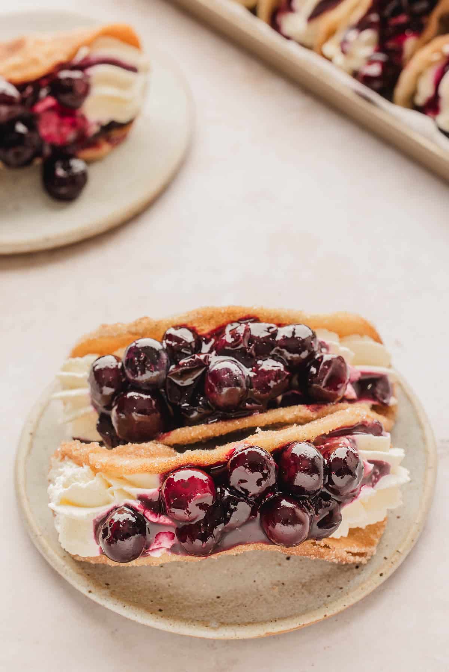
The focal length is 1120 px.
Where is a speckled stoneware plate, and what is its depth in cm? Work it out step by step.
Location: (227, 576)
Opposite edges: (42, 552), (412, 545)
Size in the image = sqrt((412 - 42)**2 + (552 - 545)**2) = 370 px
Physical size ~ 14.4 cm
Distance from the camera = focal length * physical size / size in the image = 1120 * 14.4 / 370 = 43.6 cm
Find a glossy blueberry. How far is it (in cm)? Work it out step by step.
Location: (342, 468)
Opposite edges: (338, 438), (345, 498)
Size in the image = sqrt((345 - 338)**2 + (498 - 438)**2) = 60 px
Physical size ~ 2.2 cm
Distance from the camera = focal length * physical size / size in the image = 1120 * 2.2 / 60 = 41.1 cm
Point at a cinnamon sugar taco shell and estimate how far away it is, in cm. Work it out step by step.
Location: (167, 458)
Opposite edges: (52, 496), (407, 480)
Size in the image = sqrt((407 - 52)**2 + (496 - 480)**2) = 355 px
Physical size ~ 13.5 cm
Distance from the camera = focal length * physical size / size in the image = 1120 * 13.5 / 355 = 42.6 cm
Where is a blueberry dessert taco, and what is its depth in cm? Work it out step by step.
Location: (231, 494)
Opposite edges: (51, 508), (406, 478)
Size in the image = sqrt((406 - 51)**2 + (508 - 478)**2) = 356 px
Physical size ~ 13.1 cm
Distance from the camera = focal length * physical size / size in the image = 1120 * 13.1 / 356 = 41.2 cm
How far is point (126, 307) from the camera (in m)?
0.573
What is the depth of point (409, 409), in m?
0.477
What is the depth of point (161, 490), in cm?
40.9
